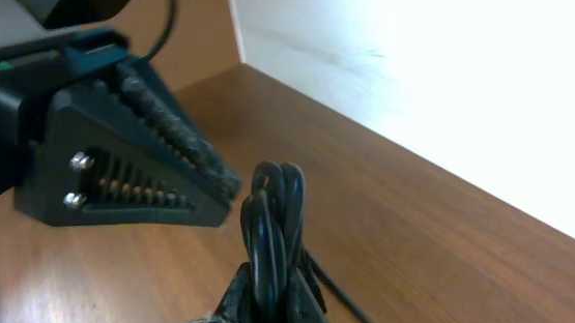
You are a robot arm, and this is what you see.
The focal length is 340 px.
The distance from the camera to the point at column 104, row 173 is 12.6cm.
From where the picture was taken, the point at column 547, row 55 is about 42.5cm away.
In this image, the depth of the point at column 213, row 166 is roughly 15.4cm.
The range from the camera to the point at column 257, row 290 is 7.6cm.
For the point at column 180, row 124 versus the point at column 63, row 99, the deeper object is the point at column 180, row 124.
In camera coordinates, the point at column 112, row 295 has a depth of 49.4cm.
